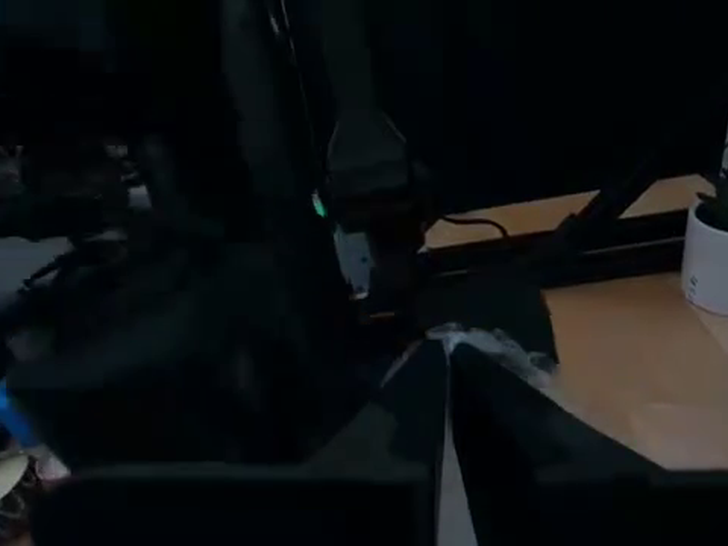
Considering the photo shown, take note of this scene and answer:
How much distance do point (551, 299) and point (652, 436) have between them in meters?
0.159

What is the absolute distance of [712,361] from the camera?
0.333 m

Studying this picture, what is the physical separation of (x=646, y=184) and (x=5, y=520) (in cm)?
53.5

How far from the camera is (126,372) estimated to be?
0.353 ft

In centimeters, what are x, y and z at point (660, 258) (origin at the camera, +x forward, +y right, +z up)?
(42.2, 26.7, 1.3)

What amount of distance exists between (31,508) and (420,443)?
40.4 cm

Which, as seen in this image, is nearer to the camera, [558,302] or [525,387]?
[525,387]

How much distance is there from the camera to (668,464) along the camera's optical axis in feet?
0.918

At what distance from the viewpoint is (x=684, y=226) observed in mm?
435

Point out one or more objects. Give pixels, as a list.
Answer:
- wrap [473, 342]

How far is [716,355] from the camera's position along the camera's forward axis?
1.106ft

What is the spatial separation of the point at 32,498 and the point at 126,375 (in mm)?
334

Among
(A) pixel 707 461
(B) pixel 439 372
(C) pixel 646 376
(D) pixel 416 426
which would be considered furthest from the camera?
(C) pixel 646 376

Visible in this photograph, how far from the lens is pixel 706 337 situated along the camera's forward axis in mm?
353

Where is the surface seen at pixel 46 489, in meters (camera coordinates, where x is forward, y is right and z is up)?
(0.351, -0.220, -0.150)

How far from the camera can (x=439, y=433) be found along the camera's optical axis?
65 mm

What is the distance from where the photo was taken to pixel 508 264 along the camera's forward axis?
0.455 metres

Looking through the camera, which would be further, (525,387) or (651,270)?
(651,270)
